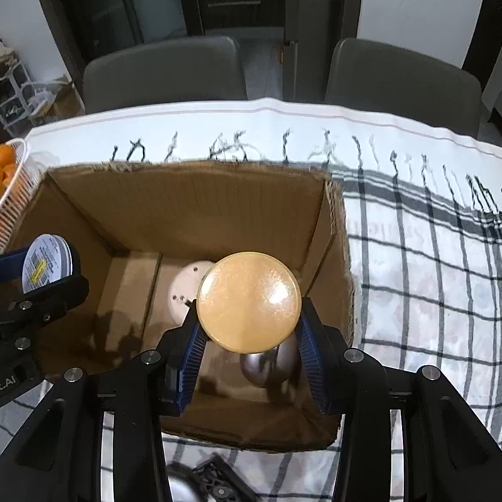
Of the round tan lid at pixel (247, 299) and the checked cloth at pixel (445, 276), which has the smaller depth?
Answer: The round tan lid.
How much is the width of the round tan lid at pixel (247, 299)? Use centimetres.
Answer: 4.1 centimetres.
